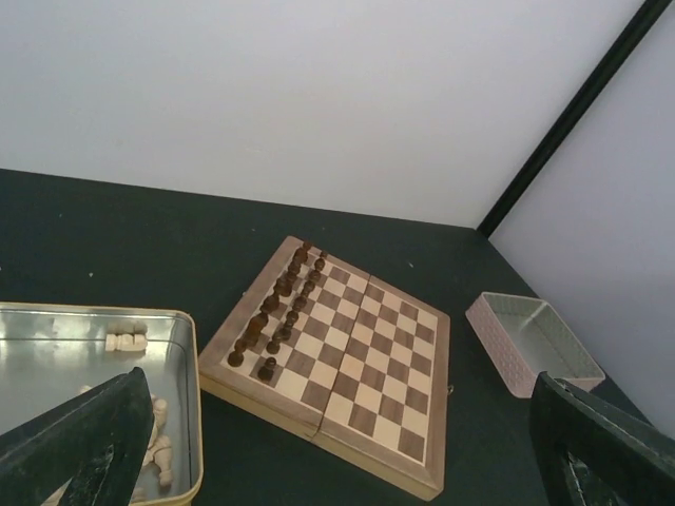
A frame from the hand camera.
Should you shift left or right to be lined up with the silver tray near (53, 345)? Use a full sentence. In this image, the silver tray near (53, 345) sits on the gripper's left.
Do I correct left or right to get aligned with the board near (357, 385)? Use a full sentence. To reach the board near (357, 385), the hand has to go right.
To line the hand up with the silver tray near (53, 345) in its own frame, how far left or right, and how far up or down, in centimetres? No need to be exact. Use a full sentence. In the gripper frame, pointing the fingers straight at the silver tray near (53, 345) calls for a shift of 28 cm left and 18 cm down.
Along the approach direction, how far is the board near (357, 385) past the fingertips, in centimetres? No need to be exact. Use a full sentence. Ignoring sideways offset, the board near (357, 385) is ahead of the fingertips along the tool axis by 30 cm.
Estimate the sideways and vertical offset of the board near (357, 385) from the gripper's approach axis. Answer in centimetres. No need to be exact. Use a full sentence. The sideways and vertical offset from the gripper's axis to the board near (357, 385) is 2 cm right and 27 cm down.
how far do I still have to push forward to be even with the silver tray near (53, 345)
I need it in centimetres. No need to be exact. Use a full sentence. Along the tool axis, the silver tray near (53, 345) sits beyond the tool tip by 24 cm.
